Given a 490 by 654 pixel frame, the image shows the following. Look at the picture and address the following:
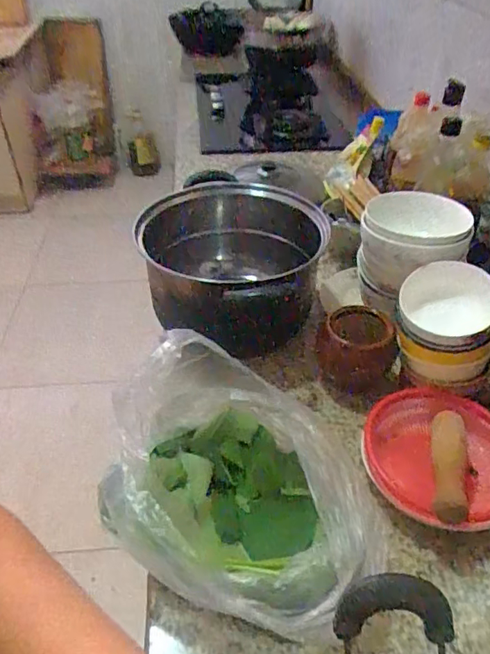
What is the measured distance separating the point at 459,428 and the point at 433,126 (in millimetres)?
551

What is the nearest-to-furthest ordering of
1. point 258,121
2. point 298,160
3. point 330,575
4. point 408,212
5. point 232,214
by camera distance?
point 330,575
point 408,212
point 232,214
point 298,160
point 258,121

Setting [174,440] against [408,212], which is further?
[408,212]

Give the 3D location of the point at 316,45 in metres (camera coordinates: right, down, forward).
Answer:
(0.206, -0.807, 1.474)

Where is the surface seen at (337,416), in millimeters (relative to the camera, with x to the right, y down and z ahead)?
(127, 123, 706)

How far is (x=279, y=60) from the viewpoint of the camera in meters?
1.72

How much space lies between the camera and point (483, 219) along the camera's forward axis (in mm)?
854

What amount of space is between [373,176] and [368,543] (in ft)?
2.79

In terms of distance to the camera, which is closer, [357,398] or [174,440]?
[174,440]

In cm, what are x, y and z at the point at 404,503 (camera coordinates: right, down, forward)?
(18.0, 19.9, 58.0)

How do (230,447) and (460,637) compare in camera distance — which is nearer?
(460,637)

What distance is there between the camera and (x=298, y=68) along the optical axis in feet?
5.53

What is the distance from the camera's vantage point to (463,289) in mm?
654

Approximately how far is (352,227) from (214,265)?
0.26m

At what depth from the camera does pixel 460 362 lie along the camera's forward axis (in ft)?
2.13

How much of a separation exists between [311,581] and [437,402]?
31.0 cm

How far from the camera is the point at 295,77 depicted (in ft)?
5.77

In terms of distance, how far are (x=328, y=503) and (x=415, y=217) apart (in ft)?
1.34

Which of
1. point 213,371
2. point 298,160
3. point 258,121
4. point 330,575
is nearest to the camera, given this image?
point 330,575

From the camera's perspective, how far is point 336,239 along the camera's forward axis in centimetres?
92.8

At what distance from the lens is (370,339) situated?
708mm

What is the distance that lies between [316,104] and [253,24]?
0.44 meters

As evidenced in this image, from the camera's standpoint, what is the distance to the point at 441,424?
64.3cm
